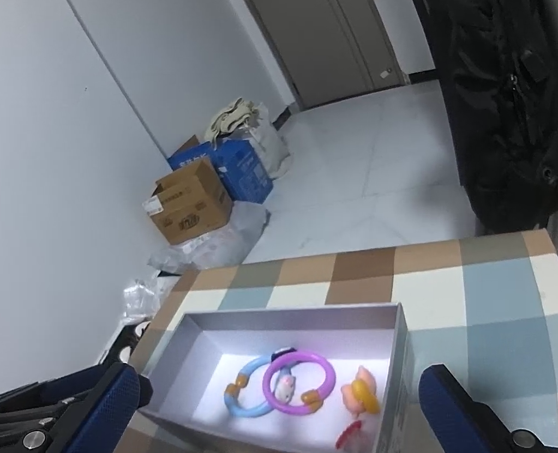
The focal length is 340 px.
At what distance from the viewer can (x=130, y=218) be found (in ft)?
3.890

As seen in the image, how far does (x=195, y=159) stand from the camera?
4.378ft

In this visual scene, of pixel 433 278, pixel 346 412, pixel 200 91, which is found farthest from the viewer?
pixel 200 91

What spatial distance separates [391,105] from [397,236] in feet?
4.116

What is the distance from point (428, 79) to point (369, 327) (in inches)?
93.21

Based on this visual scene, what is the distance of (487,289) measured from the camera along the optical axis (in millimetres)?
225

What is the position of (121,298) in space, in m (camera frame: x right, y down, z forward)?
(-0.564, 0.245, 1.093)

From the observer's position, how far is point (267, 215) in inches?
52.55

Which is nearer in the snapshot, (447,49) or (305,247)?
(447,49)

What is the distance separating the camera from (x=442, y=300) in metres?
0.239

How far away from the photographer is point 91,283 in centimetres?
100.1

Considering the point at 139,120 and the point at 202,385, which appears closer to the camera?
the point at 202,385

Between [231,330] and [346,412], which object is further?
[231,330]

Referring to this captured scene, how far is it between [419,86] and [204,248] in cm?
181.8

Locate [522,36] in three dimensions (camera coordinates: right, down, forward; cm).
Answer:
(25.2, -21.2, 24.4)

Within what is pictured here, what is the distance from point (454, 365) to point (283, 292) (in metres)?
0.185

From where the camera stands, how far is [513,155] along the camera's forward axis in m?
0.332

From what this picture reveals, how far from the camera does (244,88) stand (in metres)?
2.041

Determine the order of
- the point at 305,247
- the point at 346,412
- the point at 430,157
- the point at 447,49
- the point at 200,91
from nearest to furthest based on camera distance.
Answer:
the point at 346,412, the point at 447,49, the point at 305,247, the point at 430,157, the point at 200,91

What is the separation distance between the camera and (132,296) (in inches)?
42.01

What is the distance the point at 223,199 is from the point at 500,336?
112.8 centimetres

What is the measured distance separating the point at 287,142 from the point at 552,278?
195.5 centimetres

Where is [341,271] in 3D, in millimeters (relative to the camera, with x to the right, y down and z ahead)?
(61, 43, 323)
